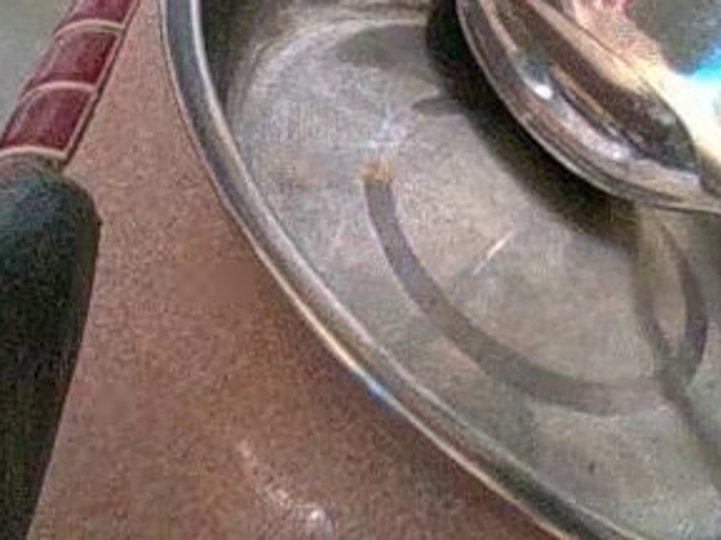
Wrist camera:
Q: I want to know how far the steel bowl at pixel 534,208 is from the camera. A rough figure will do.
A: Approx. 20 centimetres
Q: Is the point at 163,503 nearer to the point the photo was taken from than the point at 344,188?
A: Yes
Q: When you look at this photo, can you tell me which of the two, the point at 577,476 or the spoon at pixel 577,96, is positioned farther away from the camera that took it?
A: The spoon at pixel 577,96
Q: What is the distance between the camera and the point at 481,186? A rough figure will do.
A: Approx. 20 centimetres
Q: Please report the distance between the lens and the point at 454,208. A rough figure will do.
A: Approx. 19 centimetres
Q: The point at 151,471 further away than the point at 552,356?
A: No
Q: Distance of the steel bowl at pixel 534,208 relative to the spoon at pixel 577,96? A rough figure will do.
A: Approx. 3 centimetres
